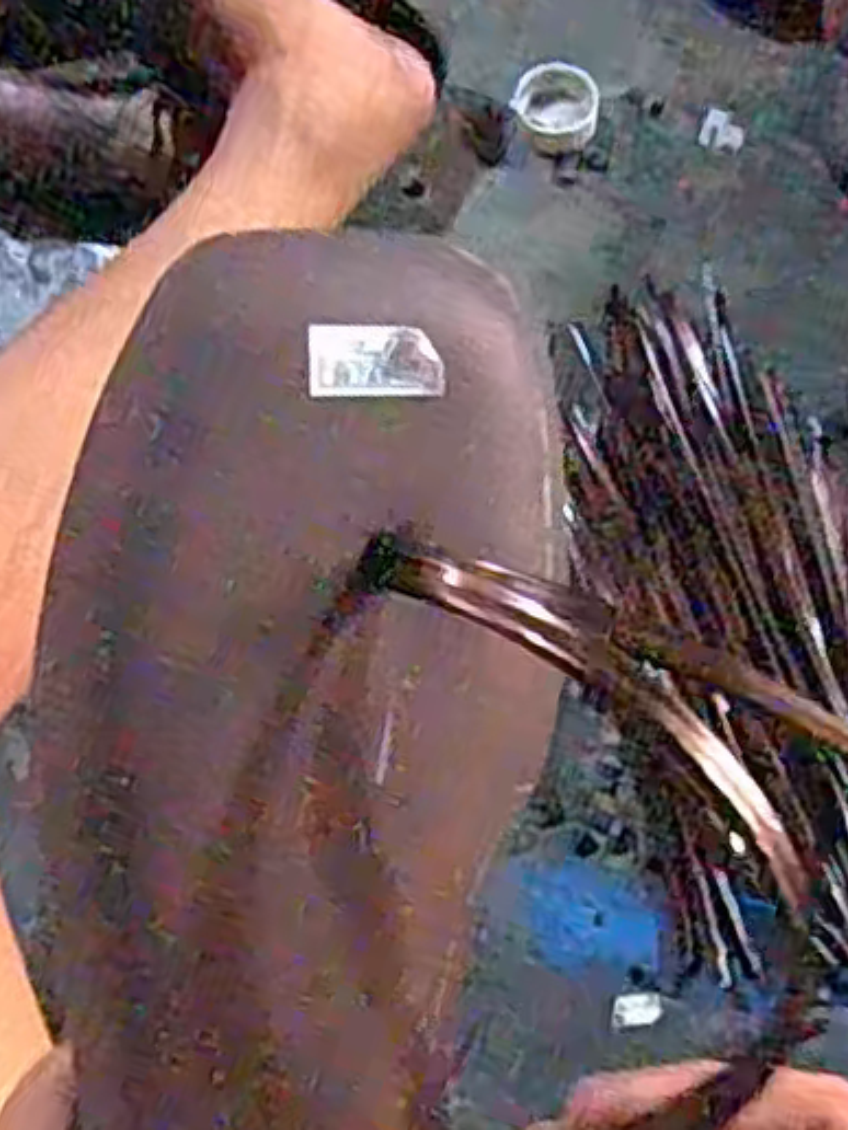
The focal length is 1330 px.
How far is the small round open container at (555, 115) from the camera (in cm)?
67.1
